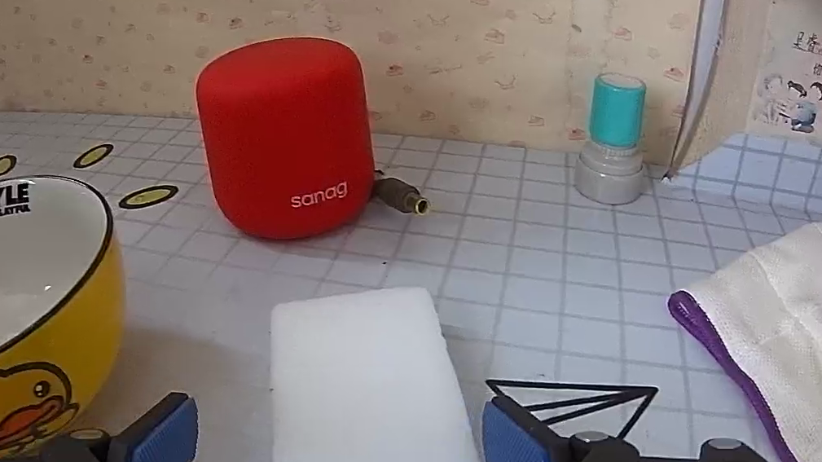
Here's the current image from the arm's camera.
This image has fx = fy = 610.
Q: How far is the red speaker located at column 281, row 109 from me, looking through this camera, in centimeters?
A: 24.6 cm
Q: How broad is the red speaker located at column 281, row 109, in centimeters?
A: 7.5 cm
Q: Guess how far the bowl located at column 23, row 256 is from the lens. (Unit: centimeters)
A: 22.2 cm
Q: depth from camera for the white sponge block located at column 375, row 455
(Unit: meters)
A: 0.171 m
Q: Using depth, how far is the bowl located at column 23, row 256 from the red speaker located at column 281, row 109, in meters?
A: 0.122 m
